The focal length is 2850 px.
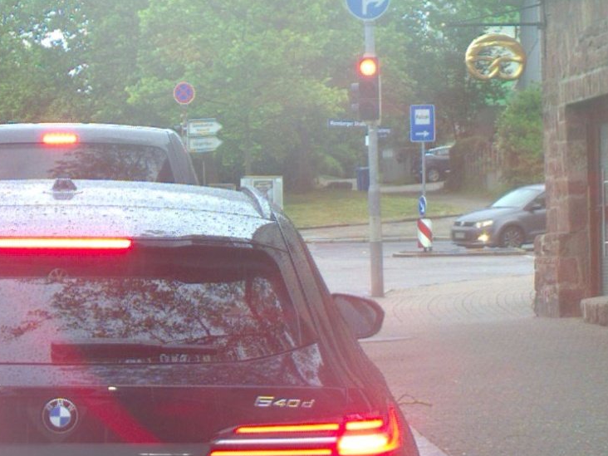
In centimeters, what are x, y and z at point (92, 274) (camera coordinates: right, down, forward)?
(-49, 11, 663)

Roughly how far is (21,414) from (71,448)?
141 mm

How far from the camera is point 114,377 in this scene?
6608mm

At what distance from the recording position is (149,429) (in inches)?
260

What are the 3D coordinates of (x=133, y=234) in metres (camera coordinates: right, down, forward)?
(-0.40, 0.02, 6.61)

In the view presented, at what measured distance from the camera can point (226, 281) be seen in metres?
6.74

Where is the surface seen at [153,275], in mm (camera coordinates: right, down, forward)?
(-351, 109, 6603)

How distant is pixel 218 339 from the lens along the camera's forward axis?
6.70 meters

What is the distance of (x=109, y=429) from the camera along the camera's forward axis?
6607 mm

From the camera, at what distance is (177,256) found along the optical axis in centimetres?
665

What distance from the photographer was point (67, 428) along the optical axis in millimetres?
6567

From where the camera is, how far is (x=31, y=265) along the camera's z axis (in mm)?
6723

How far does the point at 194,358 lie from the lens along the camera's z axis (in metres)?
6.65
